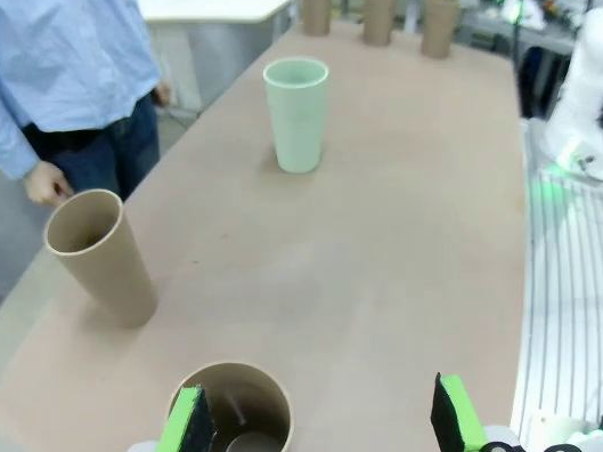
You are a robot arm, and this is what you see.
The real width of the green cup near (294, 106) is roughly 77 millimeters.
